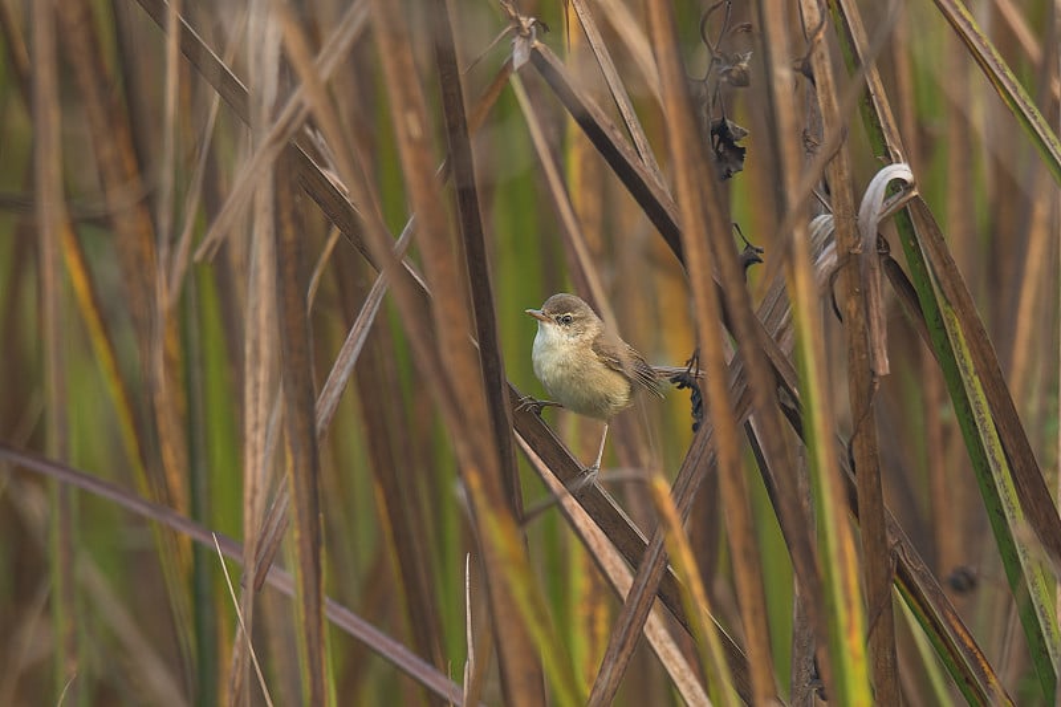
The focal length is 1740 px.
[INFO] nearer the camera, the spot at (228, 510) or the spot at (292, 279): The spot at (292, 279)
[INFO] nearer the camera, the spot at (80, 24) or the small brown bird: The spot at (80, 24)
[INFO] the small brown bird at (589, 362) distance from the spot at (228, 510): 19.8 cm
